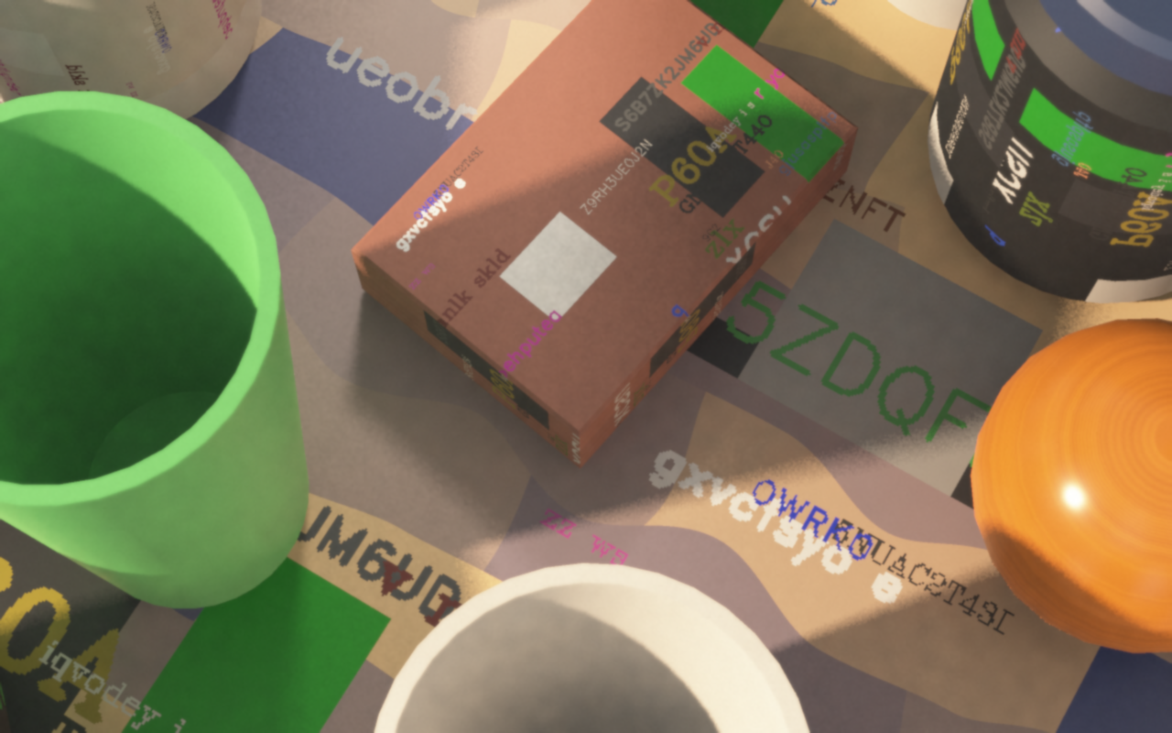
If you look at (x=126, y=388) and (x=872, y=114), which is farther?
(x=872, y=114)

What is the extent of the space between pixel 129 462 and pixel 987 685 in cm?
17.3

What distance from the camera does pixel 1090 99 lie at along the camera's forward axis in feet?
1.17

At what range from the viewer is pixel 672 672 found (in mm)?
355

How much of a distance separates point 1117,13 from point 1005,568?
0.10 m

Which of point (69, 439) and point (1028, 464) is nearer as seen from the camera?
point (1028, 464)

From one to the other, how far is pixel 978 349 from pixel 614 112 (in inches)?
3.45

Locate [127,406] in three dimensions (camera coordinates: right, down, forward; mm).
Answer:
(-90, 8, 422)

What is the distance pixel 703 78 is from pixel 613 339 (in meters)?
0.06

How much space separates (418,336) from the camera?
1.424ft

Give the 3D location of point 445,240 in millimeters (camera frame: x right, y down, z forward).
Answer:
(-27, -25, 417)

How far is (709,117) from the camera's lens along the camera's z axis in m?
0.42

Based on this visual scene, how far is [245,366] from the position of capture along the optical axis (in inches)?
12.38

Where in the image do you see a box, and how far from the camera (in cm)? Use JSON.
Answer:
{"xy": [604, 213], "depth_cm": 41.8}

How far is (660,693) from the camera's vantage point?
36.8cm

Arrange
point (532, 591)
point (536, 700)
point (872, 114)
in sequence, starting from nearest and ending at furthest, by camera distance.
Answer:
point (532, 591), point (536, 700), point (872, 114)

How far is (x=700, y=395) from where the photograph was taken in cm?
43.0

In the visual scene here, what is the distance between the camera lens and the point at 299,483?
39.8 cm
